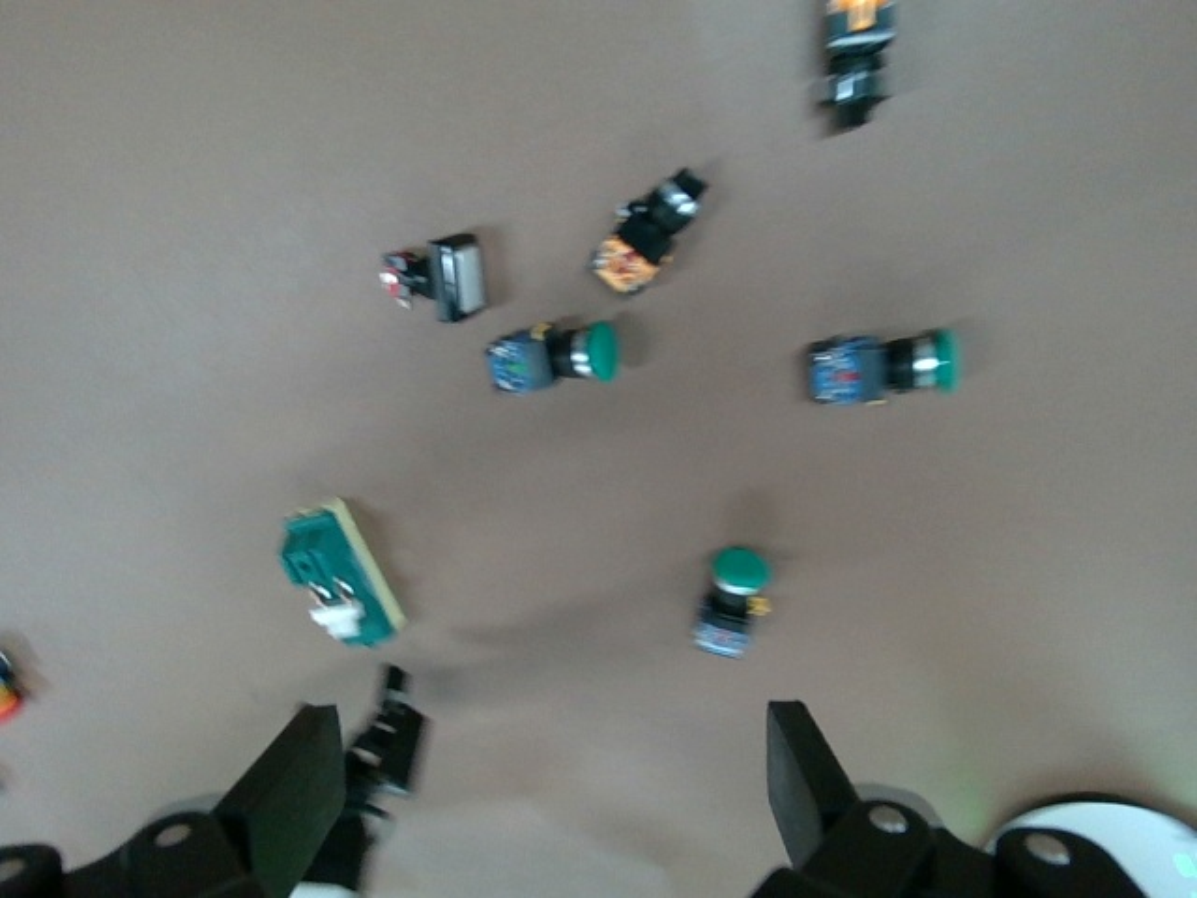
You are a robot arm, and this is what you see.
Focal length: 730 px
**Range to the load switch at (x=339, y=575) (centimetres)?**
Maybe 54.9 centimetres.

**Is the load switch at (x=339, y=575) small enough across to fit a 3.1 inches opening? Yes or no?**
Yes.

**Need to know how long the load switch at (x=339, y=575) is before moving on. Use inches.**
Roughly 4.8 inches at its longest.

